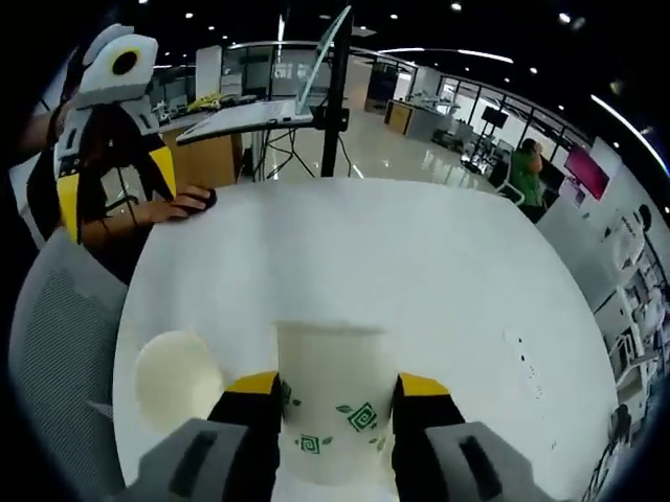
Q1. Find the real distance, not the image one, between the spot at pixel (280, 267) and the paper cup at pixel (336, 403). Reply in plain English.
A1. distance from the spot at pixel (280, 267) to the paper cup at pixel (336, 403) is roughly 24.3 cm

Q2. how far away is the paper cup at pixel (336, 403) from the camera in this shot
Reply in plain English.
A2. From the lens, the paper cup at pixel (336, 403) is about 7.3 cm away.

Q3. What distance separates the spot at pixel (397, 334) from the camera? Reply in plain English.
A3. The spot at pixel (397, 334) sits 25.4 cm from the camera.

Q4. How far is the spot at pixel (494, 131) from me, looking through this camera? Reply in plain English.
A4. From the viewpoint of this photo, the spot at pixel (494, 131) is 310.7 cm away.

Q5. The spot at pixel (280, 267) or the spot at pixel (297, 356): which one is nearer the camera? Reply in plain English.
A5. Of the spot at pixel (280, 267) and the spot at pixel (297, 356), the lower depth value goes to the spot at pixel (297, 356).

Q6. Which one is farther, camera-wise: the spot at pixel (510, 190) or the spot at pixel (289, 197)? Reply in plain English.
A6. Looking at the spot at pixel (510, 190) and the spot at pixel (289, 197), the one further back is the spot at pixel (510, 190).

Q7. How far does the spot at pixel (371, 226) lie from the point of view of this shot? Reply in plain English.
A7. The spot at pixel (371, 226) appears at a camera distance of 38.6 cm.

